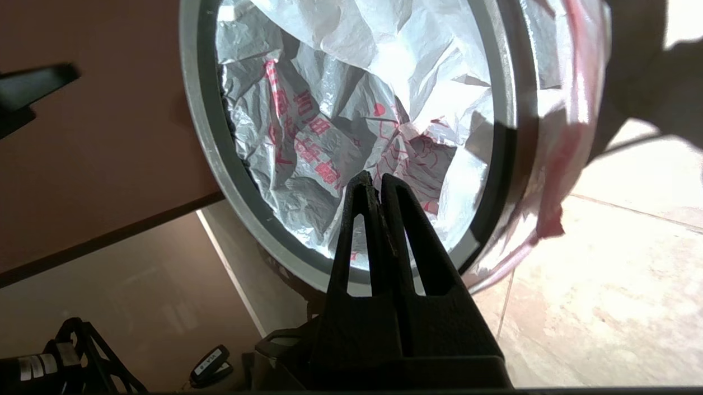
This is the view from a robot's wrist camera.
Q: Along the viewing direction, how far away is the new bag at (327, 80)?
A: 33.5 centimetres.
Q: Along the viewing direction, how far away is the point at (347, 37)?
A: 27.1 centimetres.
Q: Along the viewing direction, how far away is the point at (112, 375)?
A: 47.4 centimetres.
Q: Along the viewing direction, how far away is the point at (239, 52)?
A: 28.7 centimetres.
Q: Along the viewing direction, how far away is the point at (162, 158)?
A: 71.2 centimetres.
